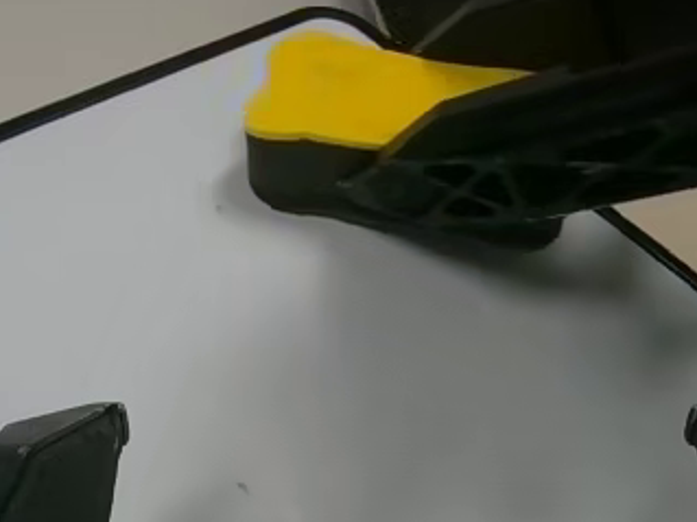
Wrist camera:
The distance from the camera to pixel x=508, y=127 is 5.9 inches.
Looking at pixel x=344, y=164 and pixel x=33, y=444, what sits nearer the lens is pixel x=33, y=444.
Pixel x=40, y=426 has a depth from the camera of 3.4 inches.
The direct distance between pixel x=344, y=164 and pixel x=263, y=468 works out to 2.5 inches.
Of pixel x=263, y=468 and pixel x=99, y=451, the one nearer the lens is pixel x=99, y=451.
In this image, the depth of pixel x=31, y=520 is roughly 2.8 inches.
